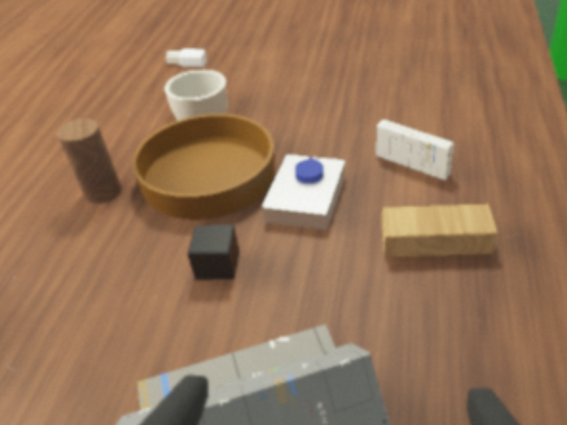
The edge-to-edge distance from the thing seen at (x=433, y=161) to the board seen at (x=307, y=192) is 4 cm.
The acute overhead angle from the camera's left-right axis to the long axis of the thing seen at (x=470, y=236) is 4 deg.
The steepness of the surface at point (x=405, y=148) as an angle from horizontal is 90 deg.
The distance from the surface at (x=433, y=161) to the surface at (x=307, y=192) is 10 cm.
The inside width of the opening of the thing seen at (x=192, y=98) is 5 cm.
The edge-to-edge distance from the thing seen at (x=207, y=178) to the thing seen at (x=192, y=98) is 2 cm.
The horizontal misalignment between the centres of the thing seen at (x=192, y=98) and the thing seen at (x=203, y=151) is 10 cm.
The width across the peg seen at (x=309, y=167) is 2 cm.
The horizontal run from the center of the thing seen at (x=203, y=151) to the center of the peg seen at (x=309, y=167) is 9 cm.
